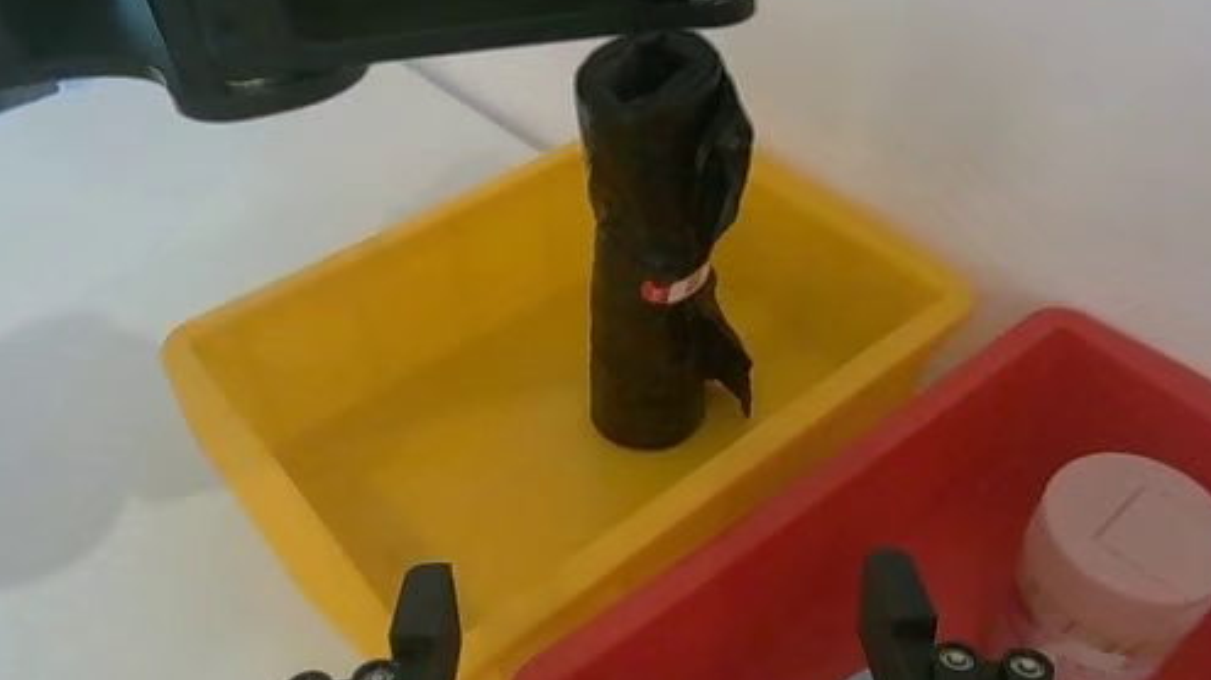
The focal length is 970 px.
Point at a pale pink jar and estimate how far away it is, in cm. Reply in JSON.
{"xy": [1129, 563], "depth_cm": 24.9}
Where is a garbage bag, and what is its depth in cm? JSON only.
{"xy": [664, 260], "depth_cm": 30.7}
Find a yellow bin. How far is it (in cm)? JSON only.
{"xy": [351, 407], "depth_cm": 39.9}
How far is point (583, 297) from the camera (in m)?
0.444
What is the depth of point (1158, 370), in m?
0.315
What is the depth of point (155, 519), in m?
0.372
